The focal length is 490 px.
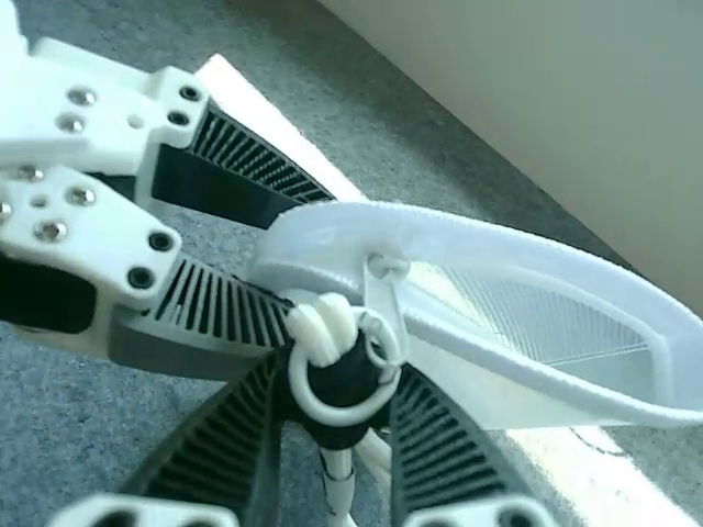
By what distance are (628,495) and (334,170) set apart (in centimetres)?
33.0

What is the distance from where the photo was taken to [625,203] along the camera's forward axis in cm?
48.7

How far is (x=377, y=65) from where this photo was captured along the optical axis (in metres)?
0.563

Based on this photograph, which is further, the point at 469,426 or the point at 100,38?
the point at 100,38

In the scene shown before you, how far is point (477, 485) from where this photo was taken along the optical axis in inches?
3.18

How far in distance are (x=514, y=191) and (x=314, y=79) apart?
233 millimetres

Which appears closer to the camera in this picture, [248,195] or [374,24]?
[248,195]

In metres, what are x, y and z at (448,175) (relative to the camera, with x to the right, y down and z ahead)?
(0.082, -0.087, 0.483)

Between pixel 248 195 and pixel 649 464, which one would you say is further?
pixel 649 464

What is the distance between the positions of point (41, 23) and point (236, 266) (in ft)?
0.972

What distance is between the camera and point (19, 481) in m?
0.235

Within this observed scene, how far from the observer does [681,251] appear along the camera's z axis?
470mm

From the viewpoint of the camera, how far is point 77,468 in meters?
0.246

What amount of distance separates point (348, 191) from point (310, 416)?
0.331 meters

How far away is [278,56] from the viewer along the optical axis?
51.0cm

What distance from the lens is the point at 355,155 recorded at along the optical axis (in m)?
0.456

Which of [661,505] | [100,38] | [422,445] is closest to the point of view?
[422,445]

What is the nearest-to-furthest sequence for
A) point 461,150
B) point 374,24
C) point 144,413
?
point 144,413, point 461,150, point 374,24

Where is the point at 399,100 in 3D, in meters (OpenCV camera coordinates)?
(0.038, -0.177, 0.534)

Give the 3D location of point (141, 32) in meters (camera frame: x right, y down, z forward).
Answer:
(-0.208, -0.216, 0.463)

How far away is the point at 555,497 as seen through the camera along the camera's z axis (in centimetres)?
31.7

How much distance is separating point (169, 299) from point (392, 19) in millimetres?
563
